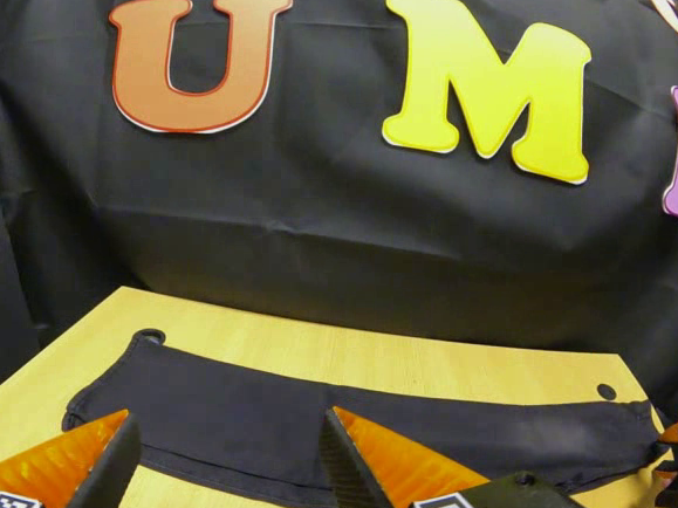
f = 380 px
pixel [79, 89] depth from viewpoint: 49 centimetres.
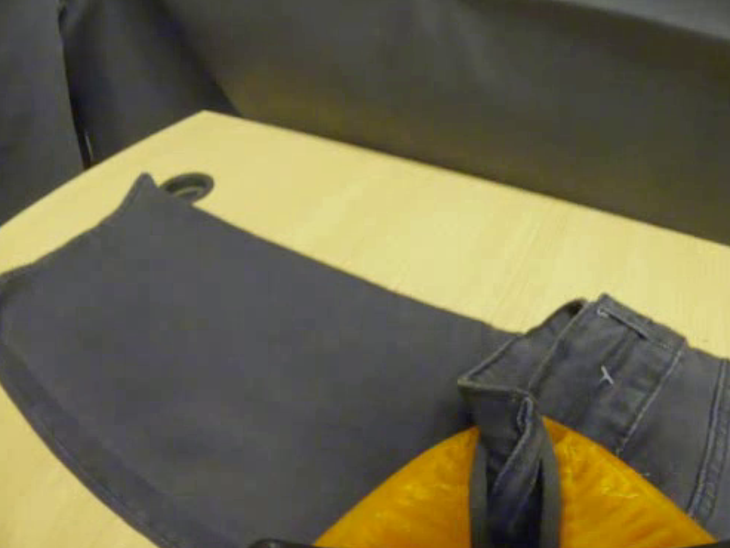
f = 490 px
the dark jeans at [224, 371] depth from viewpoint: 23 centimetres.
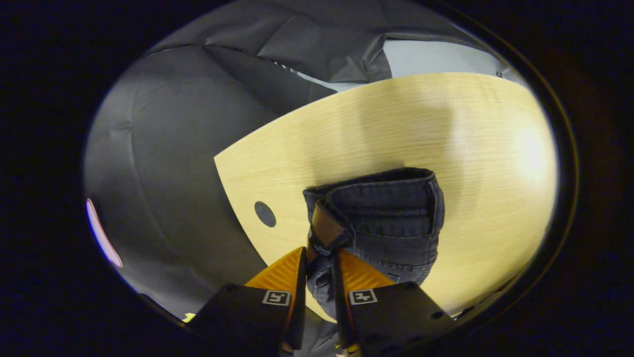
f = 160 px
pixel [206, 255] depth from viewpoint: 25 centimetres.
